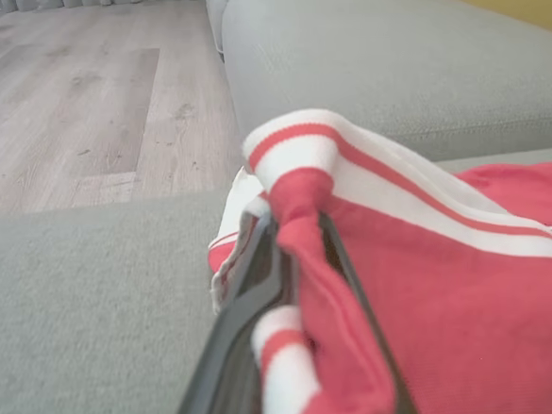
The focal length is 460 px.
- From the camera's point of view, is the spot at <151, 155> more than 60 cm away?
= Yep.
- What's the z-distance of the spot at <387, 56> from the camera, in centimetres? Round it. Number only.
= 62
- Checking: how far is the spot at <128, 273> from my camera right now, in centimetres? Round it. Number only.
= 26
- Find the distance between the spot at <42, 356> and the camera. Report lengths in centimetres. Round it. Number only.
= 21
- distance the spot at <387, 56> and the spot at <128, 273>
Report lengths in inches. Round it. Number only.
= 20
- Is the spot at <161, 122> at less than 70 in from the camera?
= Yep.
